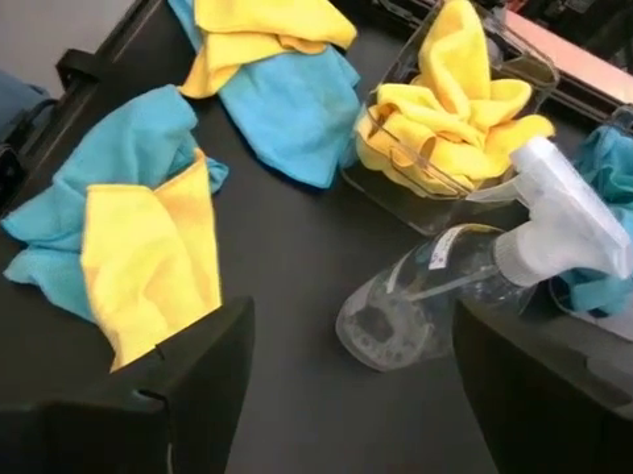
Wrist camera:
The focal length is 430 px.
[request] Distance from the bottle near (474, 278) to point (50, 91) (m)?
[reply] 1.40
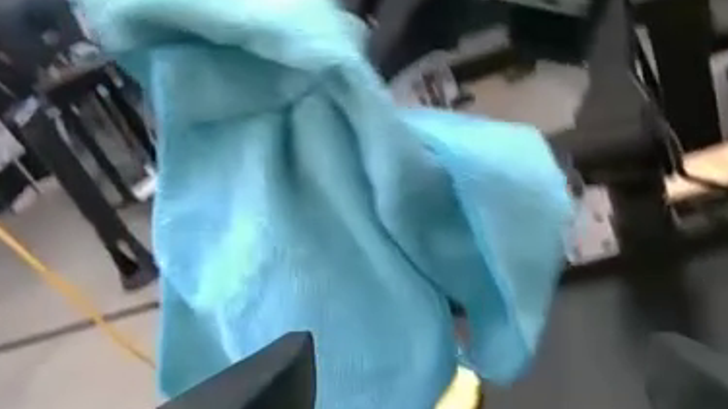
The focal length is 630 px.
[request] Distance from point (96, 355) to point (8, 30) (m)?
[reply] 2.05
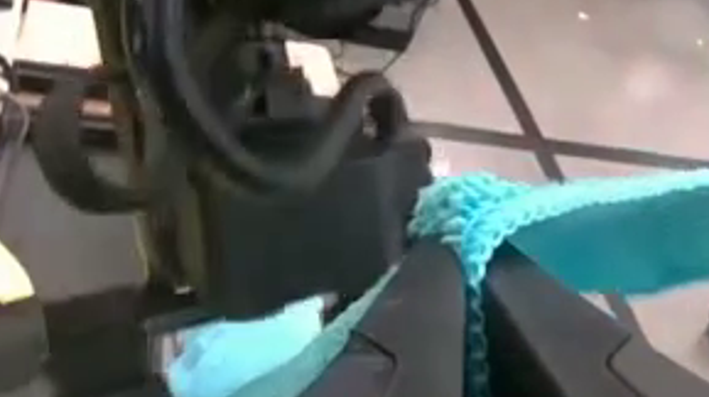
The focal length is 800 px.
[request] Distance from point (550, 35) to point (543, 30) (m)?
[reply] 0.03
